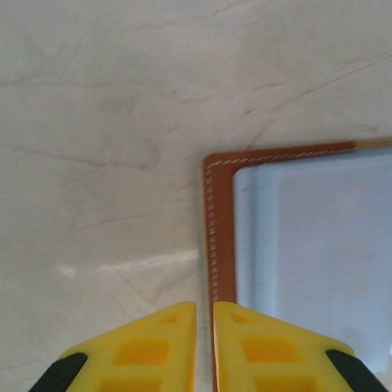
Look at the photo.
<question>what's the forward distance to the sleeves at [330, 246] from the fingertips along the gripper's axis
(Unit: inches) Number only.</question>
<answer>1.2</answer>
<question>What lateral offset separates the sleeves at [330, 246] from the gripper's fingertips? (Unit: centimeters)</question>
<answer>4.6 right</answer>
